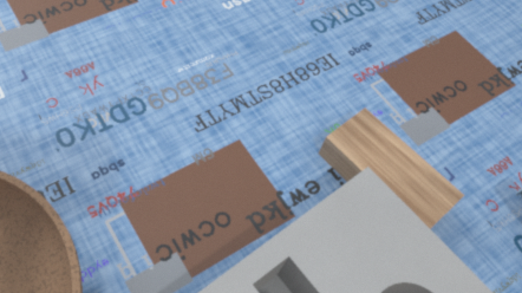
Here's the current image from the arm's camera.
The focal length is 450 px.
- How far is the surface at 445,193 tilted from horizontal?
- 0 deg
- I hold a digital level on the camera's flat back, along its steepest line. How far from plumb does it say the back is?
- 58 deg
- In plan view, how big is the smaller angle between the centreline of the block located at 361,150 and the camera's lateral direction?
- 48 deg
